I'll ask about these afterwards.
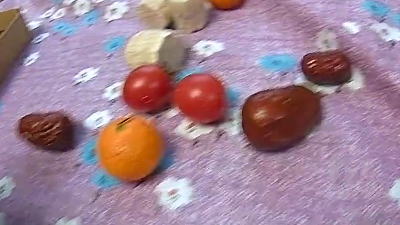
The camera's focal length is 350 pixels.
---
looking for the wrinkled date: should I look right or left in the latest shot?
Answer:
left
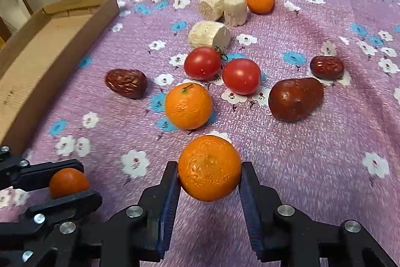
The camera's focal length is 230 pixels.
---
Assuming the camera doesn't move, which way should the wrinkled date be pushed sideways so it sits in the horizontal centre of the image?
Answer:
right
